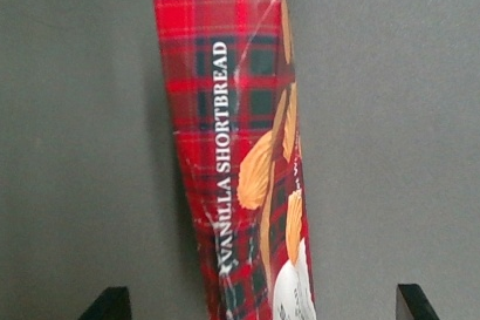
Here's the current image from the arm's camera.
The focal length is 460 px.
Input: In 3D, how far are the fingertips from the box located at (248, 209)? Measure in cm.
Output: 3.7
